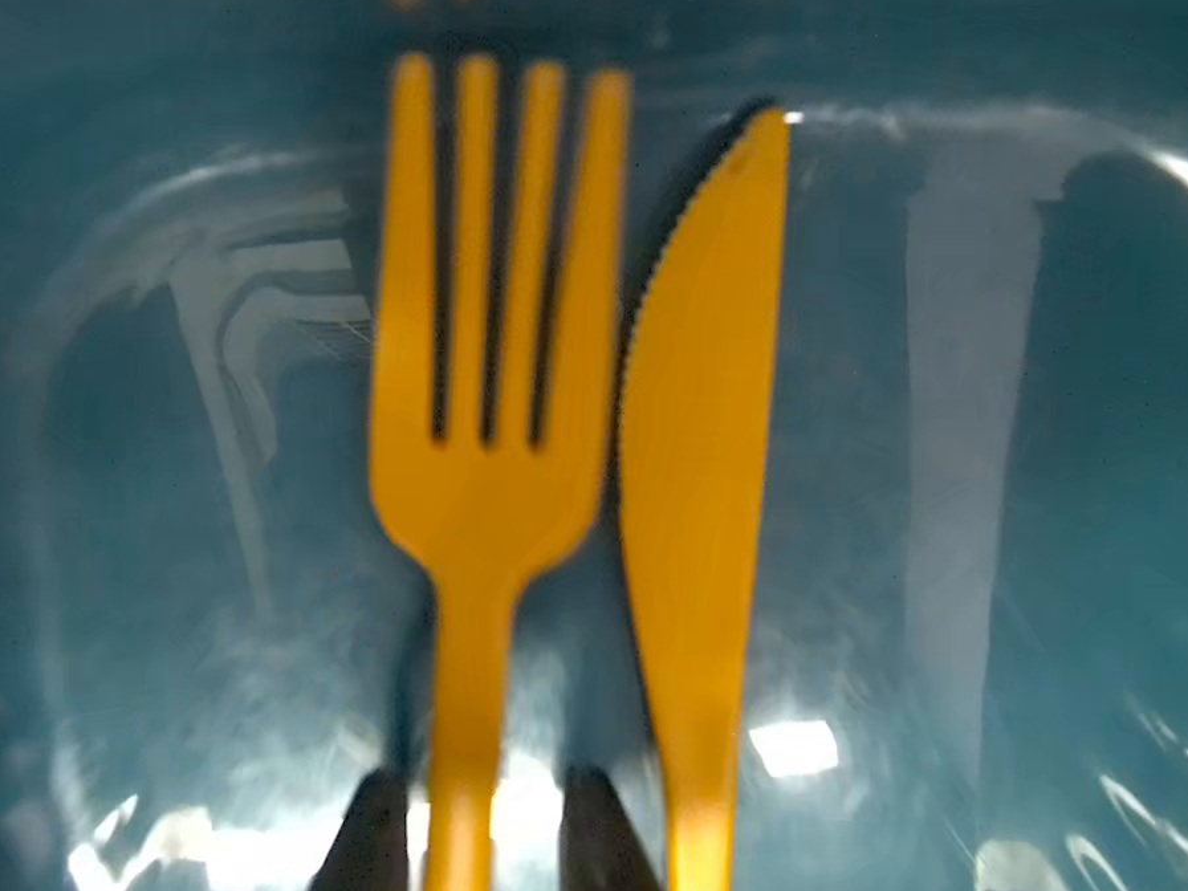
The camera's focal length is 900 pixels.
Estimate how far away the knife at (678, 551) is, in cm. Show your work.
Actual size ≈ 1.3 cm
Opposite edges: (622, 547), (757, 557)
Apparent size = √((757 - 622)² + (557 - 547)²) = 135 px
Depth = focal length × actual size / apparent size = 900 × 1.3 / 135 = 8.7 cm
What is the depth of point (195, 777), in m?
0.097
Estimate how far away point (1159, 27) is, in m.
0.076
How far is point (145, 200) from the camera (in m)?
0.082
